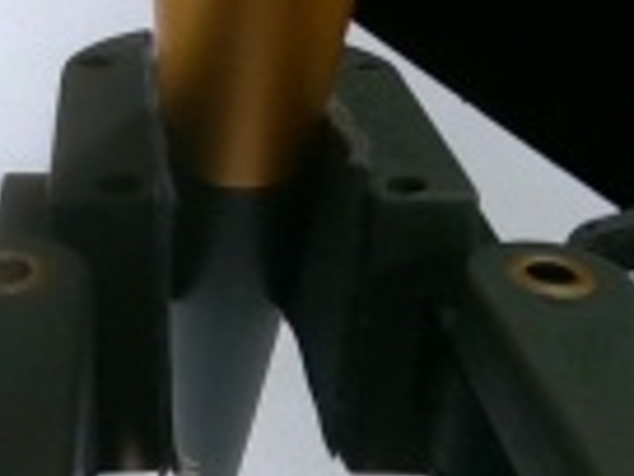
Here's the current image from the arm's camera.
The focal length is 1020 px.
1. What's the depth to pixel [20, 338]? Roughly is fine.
~7 cm
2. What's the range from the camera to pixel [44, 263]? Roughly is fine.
~8 cm
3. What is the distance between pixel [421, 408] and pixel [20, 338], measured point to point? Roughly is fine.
~4 cm
